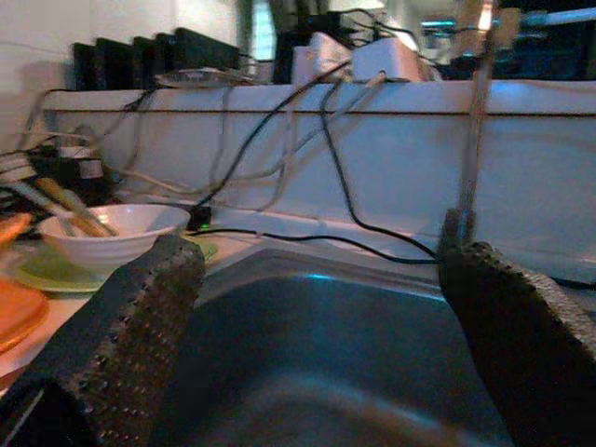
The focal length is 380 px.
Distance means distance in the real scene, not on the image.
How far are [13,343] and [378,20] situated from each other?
0.500m

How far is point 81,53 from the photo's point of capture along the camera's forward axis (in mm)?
790

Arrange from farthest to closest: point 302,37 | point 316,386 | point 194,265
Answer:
point 302,37 > point 316,386 > point 194,265

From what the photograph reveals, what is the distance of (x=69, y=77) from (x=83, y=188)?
34.3 cm

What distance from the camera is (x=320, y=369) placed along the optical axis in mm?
473

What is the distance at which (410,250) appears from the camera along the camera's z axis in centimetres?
48.7

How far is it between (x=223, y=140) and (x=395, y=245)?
1.027 feet

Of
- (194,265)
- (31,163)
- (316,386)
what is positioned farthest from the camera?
(31,163)

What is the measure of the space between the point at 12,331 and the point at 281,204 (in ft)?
1.216

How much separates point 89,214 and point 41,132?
20.60 inches

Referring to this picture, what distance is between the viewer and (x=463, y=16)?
0.237 metres

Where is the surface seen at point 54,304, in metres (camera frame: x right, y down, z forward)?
(-0.238, 0.085, 0.365)

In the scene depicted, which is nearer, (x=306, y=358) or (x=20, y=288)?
(x=20, y=288)

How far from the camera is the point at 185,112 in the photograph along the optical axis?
635 mm

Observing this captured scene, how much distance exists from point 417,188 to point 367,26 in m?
0.256

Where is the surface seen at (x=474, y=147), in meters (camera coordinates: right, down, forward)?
(0.191, -0.076, 0.401)

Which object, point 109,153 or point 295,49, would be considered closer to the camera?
point 295,49

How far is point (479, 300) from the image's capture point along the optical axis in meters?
0.086

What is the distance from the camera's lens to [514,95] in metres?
0.395

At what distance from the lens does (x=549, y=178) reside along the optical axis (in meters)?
0.408

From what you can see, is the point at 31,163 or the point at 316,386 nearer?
the point at 316,386

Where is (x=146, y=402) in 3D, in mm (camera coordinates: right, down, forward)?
(-28, 34, 69)

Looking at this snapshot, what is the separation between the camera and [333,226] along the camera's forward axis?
54.4 cm
